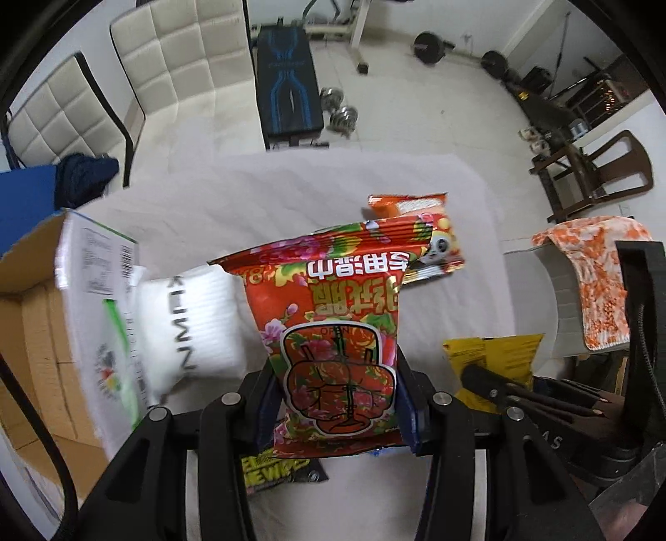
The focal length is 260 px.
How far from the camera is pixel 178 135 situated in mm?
543

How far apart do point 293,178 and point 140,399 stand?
0.249 m

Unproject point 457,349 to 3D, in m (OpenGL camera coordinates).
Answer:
(0.081, -0.044, -0.150)

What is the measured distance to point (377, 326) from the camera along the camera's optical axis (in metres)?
0.084

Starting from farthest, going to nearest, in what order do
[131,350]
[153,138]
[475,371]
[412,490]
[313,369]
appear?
[153,138] > [412,490] > [131,350] > [475,371] > [313,369]

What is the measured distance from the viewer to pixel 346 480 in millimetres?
212

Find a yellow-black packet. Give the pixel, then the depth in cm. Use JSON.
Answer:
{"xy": [279, 470], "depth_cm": 19.6}

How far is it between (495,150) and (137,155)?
5.906ft

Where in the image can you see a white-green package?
(99, 325)

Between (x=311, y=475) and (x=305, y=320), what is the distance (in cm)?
21.8

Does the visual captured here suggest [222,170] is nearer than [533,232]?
Yes

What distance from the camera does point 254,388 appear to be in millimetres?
83

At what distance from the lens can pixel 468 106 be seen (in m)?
1.253

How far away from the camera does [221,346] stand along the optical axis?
0.584ft

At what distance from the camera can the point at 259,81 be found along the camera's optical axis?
2.916 feet

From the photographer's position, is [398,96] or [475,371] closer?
[475,371]

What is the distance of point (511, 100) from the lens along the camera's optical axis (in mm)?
1391

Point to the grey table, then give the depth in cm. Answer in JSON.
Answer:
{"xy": [249, 199], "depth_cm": 23.1}

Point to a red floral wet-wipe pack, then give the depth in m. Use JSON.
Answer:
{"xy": [333, 333], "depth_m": 0.085}

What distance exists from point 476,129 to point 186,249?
1721mm

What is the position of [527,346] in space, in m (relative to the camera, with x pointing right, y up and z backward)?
(0.123, -0.040, -0.125)

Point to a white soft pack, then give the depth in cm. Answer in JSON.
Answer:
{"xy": [195, 325], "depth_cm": 17.1}

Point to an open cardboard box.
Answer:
(29, 333)
